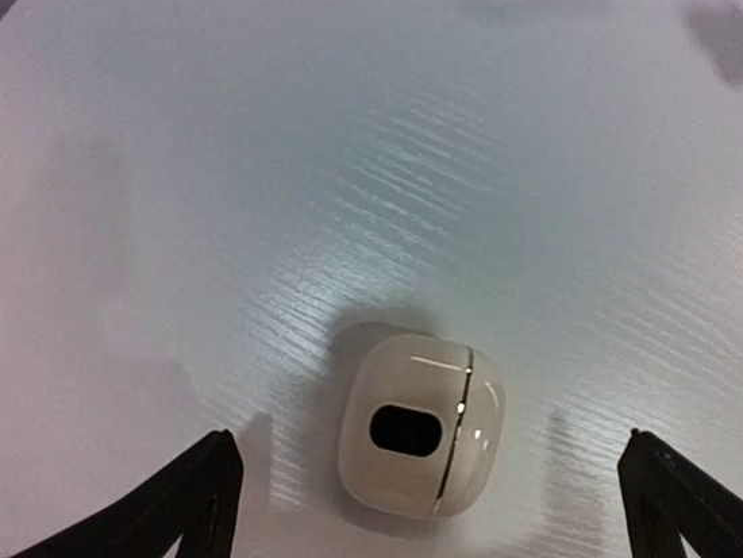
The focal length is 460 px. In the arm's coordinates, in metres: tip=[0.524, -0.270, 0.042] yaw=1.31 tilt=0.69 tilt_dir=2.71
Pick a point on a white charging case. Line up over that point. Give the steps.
White charging case: at (422, 423)
Where the gripper would land: (419, 446)
Error right in the picture ≈ 0.000 m
Error up in the picture ≈ 0.006 m
Picture right, in the arm's axes = (cos(yaw), sin(yaw)) = (cos(1.31), sin(1.31)) = (0.258, 0.966)
Picture up, in the arm's axes = (-sin(yaw), cos(yaw)) = (-0.966, 0.258)
Move = error right · picture right + error up · picture up = 0.000 · (0.258, 0.966) + 0.006 · (-0.966, 0.258) = (-0.006, 0.002) m
New position = tip + move = (0.524, -0.270) + (-0.006, 0.002) = (0.518, -0.268) m
Length of the move = √((-0.006)² + 0.002²) = 0.006 m
Lined up before moving (within 0.02 m)? 0.006 < 0.02, so yes
